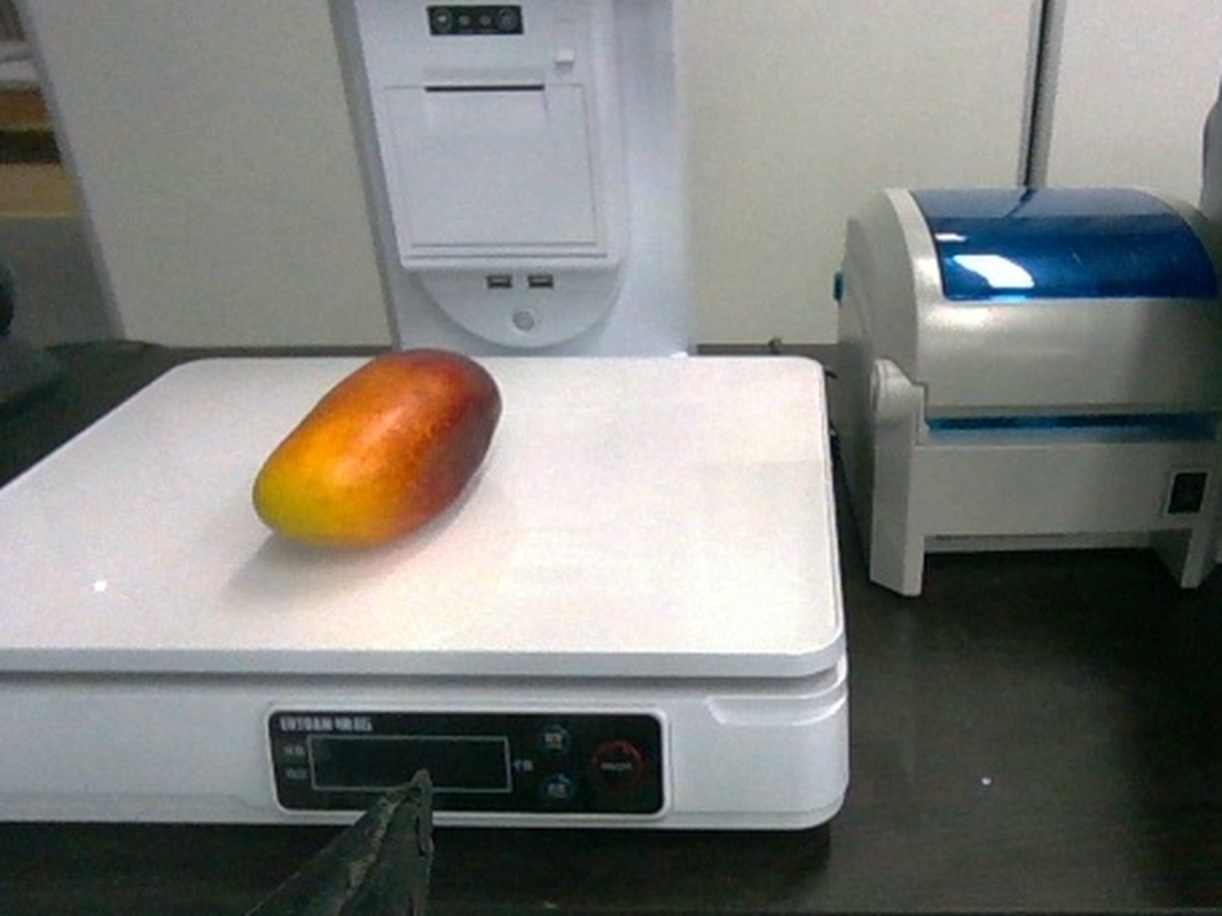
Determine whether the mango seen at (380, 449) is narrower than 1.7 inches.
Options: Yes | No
No
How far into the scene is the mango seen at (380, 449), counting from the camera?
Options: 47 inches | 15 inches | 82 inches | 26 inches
15 inches
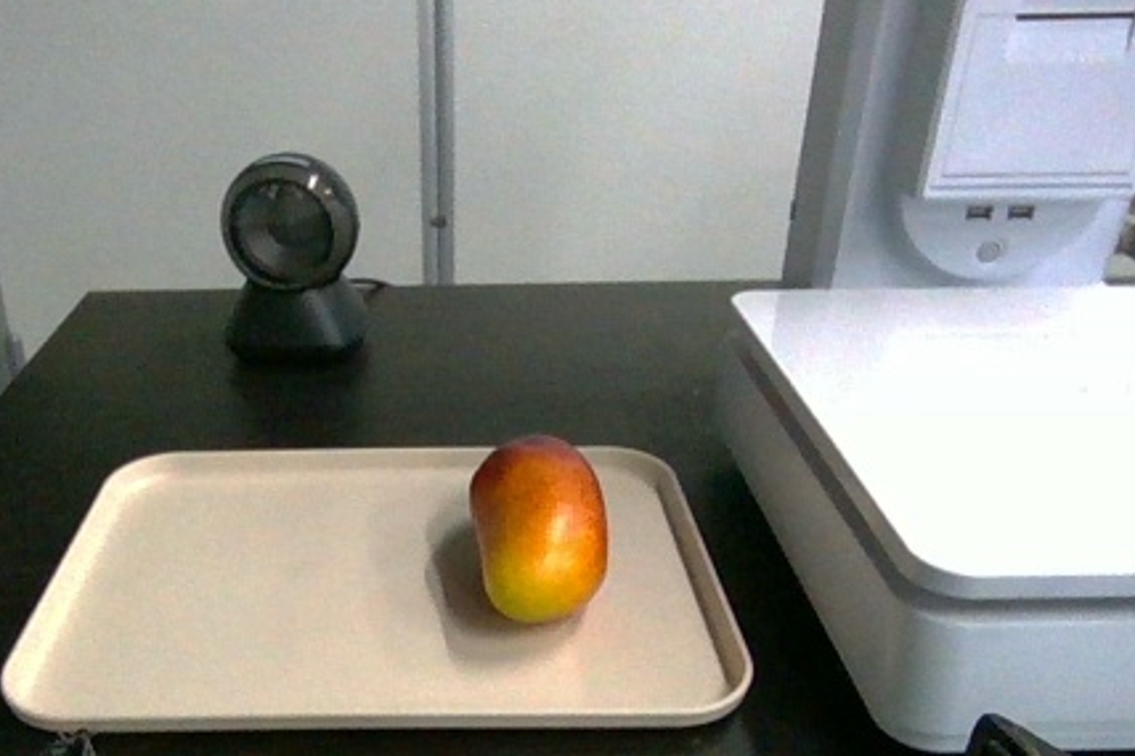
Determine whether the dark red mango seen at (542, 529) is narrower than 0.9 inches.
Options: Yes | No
No
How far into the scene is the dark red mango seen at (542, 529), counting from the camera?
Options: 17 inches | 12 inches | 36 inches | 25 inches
17 inches
